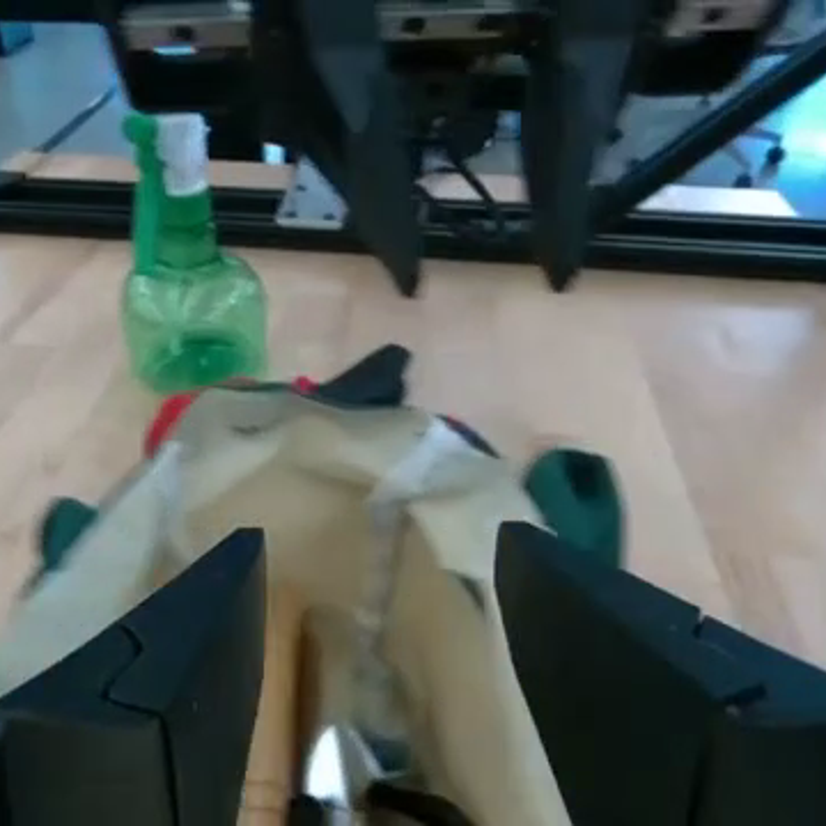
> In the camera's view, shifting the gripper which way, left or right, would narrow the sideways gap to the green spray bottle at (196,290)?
left
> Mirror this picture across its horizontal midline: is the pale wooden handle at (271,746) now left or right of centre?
left
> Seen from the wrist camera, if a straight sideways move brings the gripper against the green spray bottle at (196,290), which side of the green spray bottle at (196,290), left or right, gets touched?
right
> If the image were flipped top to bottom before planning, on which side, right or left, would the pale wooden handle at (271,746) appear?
left
